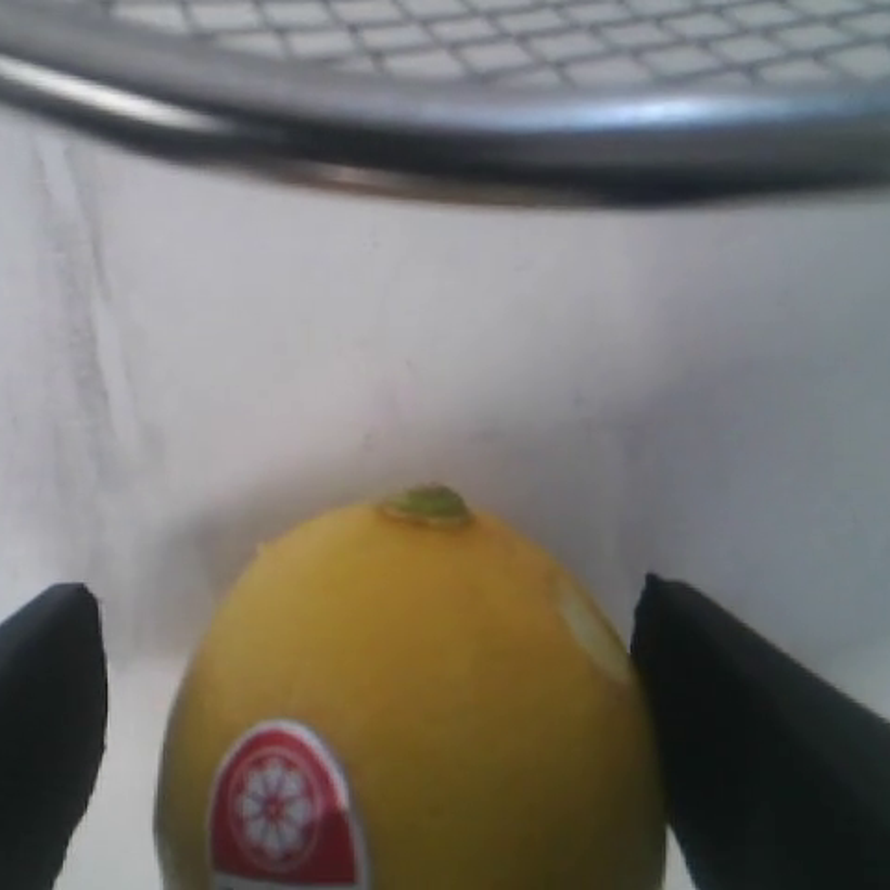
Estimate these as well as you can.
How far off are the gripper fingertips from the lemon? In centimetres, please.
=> 3.8 centimetres
